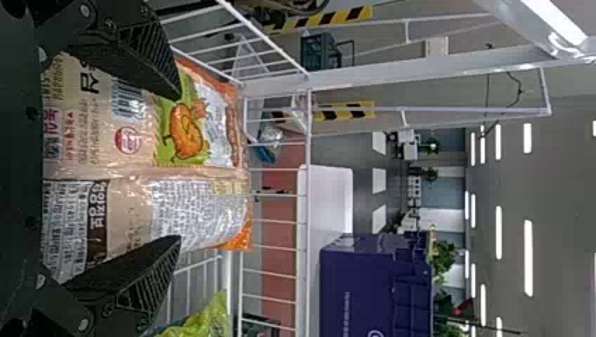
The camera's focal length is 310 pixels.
the point at column 367, row 319 distance from lens	3 feet
the point at column 416, row 72 or the point at column 554, row 76 farther away	the point at column 554, row 76
the point at column 191, row 41 camera depth	5 feet
the point at column 294, row 52 distance from lens	7 feet
the point at column 370, row 252 → the point at column 554, row 76 length	5 feet
range the point at column 294, row 52 to the point at column 416, row 72	7 feet
farther of the point at column 370, row 252 and the point at column 560, row 315	the point at column 560, row 315
